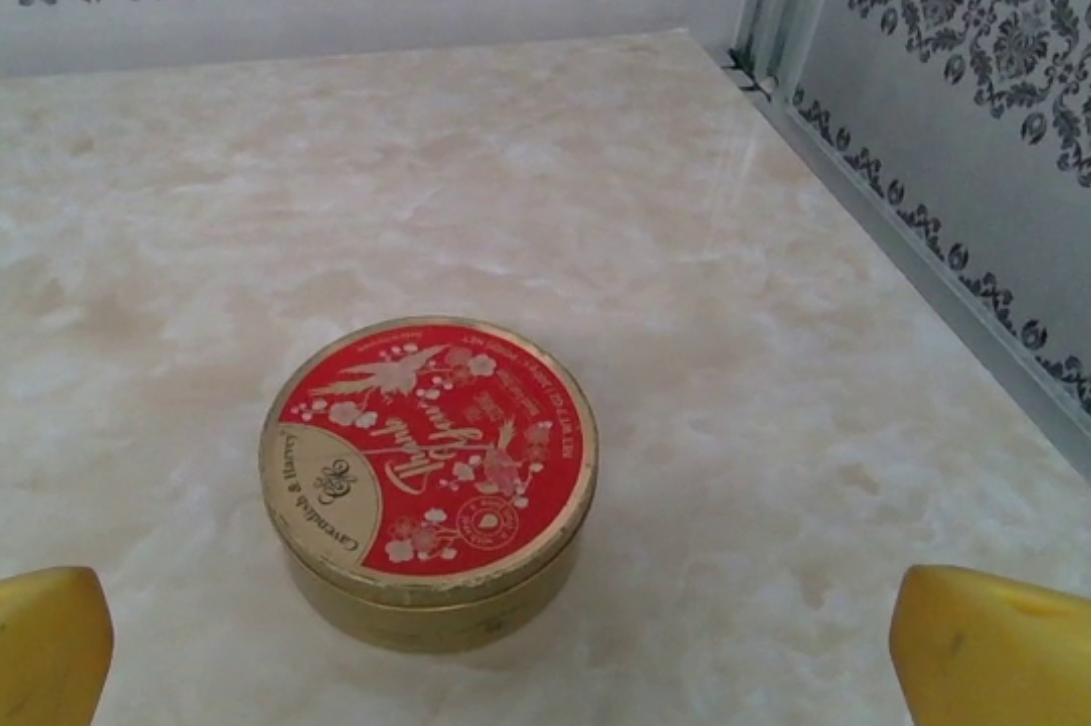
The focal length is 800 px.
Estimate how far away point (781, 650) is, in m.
0.228
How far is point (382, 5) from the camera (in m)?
0.491
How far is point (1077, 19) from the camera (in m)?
0.341
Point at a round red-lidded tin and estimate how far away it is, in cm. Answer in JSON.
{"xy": [432, 478], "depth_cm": 22.1}
